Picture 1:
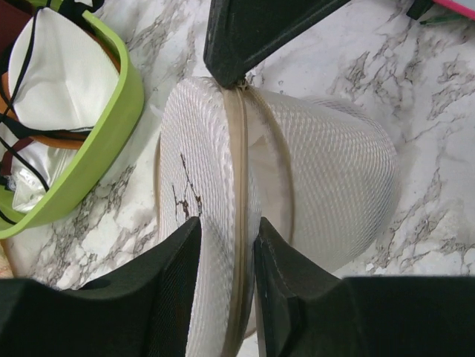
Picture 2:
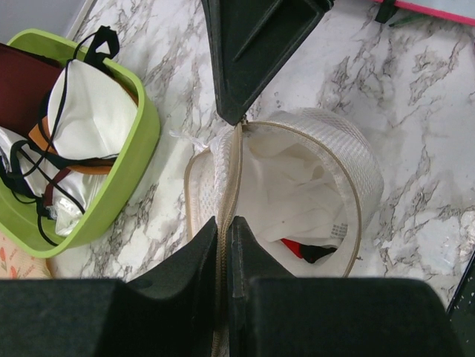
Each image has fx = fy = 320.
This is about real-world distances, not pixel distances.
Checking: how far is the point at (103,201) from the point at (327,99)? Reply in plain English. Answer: Straight-line distance, the point at (103,201) to the point at (327,99): 12.2 in.
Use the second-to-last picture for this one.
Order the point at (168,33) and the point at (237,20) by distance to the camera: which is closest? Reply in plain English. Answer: Checking the point at (168,33) against the point at (237,20), the one with less depth is the point at (237,20).
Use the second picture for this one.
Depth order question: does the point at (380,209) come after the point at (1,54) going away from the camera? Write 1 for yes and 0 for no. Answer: 0
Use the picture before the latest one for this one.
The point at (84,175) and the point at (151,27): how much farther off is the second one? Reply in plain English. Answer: From the viewpoint, the point at (151,27) is farther than the point at (84,175) by approximately 2.9 in.
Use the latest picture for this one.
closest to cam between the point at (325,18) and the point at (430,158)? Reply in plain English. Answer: Between the point at (325,18) and the point at (430,158), the one closer to the camera is the point at (430,158).
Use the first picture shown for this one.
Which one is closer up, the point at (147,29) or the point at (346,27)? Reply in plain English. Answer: Of the point at (346,27) and the point at (147,29), the one nearer the lens is the point at (346,27).
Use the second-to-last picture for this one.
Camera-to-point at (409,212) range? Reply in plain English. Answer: The camera sees the point at (409,212) at a depth of 12.4 in.
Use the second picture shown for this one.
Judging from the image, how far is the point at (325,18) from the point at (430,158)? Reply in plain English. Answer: The point at (430,158) lies at a distance from the point at (325,18) of about 9.1 in.
